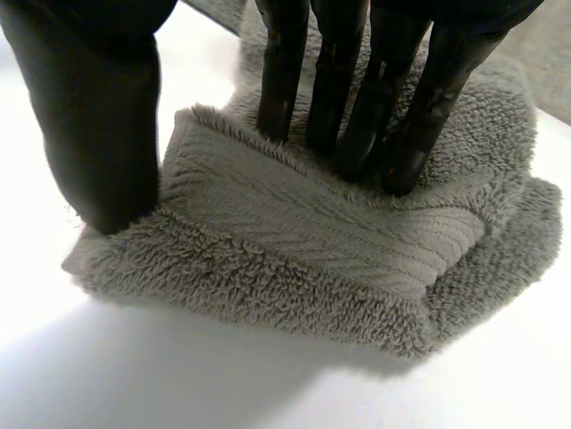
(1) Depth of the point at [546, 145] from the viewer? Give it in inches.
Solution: ~20.2 inches
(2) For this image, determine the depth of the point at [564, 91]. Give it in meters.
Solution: ~0.602 meters
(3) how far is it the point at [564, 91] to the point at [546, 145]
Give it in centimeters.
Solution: ~17.1 centimeters
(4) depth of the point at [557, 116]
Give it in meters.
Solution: ~0.614 meters
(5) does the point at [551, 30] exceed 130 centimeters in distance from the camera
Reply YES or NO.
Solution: NO
